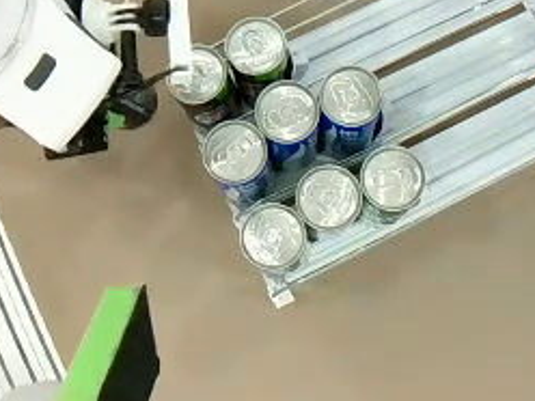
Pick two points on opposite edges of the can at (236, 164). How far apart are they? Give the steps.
True size ~ 4.8 cm
Edges: (213, 176), (267, 149)
Size in the image = sqrt((267 - 213)**2 + (176 - 149)**2) = 60 px
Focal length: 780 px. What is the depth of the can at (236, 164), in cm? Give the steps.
Distance = focal length * true size / size in the image = 780 * 4.8 / 60 = 62.4 cm
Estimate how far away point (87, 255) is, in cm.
71.9
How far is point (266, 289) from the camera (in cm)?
71.5
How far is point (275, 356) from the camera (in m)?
0.698
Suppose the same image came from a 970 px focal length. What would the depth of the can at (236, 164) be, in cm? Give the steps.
Distance = focal length * true size / size in the image = 970 * 4.8 / 60 = 77.6 cm
